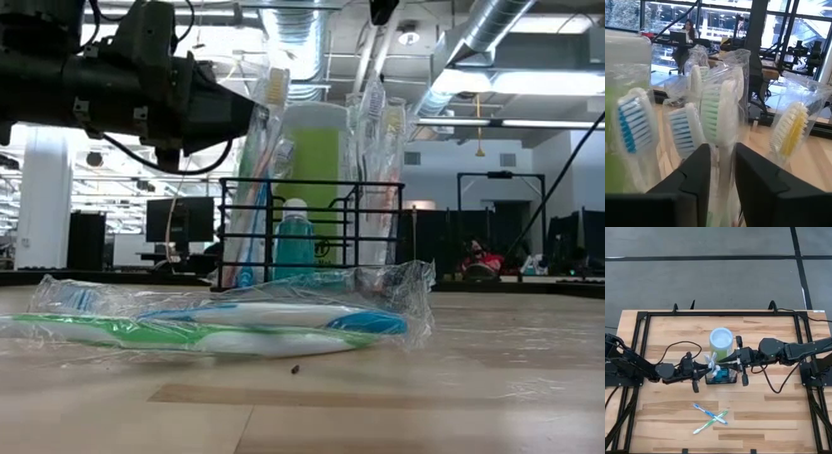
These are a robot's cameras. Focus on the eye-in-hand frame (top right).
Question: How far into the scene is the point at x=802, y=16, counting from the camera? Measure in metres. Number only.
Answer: 3.98

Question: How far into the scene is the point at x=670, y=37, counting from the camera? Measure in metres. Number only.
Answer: 3.84

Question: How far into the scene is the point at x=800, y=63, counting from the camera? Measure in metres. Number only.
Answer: 2.39

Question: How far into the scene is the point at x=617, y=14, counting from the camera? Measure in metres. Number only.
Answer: 4.35

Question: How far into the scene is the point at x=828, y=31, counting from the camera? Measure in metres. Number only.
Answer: 3.91

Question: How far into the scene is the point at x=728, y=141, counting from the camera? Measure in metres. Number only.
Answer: 0.10

